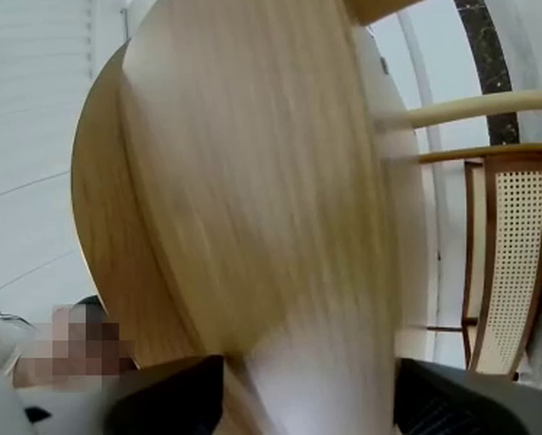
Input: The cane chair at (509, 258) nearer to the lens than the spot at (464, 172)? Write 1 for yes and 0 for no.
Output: 1
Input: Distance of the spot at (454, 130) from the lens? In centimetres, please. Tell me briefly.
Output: From the lens, the spot at (454, 130) is about 50.2 centimetres away.
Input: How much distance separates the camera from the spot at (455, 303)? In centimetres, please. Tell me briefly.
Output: The spot at (455, 303) sits 60.2 centimetres from the camera.
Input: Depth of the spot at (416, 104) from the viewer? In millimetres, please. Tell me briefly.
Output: From the lens, the spot at (416, 104) is about 553 millimetres away.
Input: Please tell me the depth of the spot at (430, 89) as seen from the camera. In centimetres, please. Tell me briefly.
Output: The camera is separated from the spot at (430, 89) by 51.6 centimetres.
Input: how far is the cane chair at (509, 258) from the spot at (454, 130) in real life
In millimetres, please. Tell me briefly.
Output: The distance separating the spot at (454, 130) and the cane chair at (509, 258) is roughly 410 millimetres.
